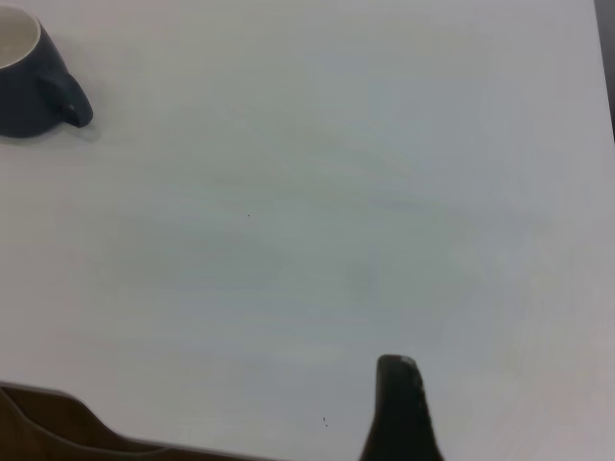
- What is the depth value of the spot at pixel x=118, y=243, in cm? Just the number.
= 51.1
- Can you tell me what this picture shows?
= A mostly empty pale tabletop seen from above, with a dark mug at the upper left and dark gripper parts along the bottom edge.
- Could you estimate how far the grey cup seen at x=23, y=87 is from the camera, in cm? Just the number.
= 49.7
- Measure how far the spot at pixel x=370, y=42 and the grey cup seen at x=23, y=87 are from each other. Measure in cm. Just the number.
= 34.8
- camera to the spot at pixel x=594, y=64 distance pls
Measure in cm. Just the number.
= 65.0
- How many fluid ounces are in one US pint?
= 16 US fluid ounces
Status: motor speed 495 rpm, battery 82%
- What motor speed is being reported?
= 495 rpm
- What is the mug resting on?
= The mug is on the pale tabletop.
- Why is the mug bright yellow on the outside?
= It isn't yellow; its outside is dark.
